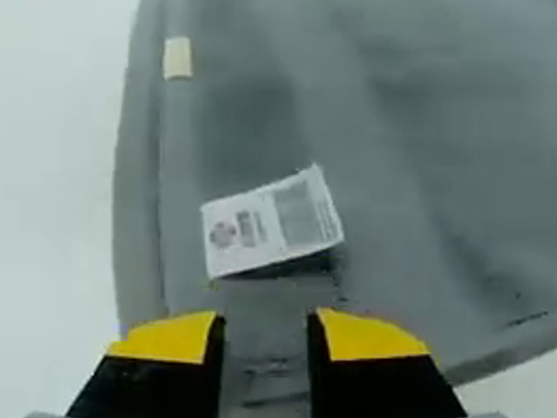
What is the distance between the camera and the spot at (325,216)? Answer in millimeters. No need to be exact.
156 millimetres, roughly.
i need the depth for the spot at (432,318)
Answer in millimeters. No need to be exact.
Its depth is about 154 millimetres.
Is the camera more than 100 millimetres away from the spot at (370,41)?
yes
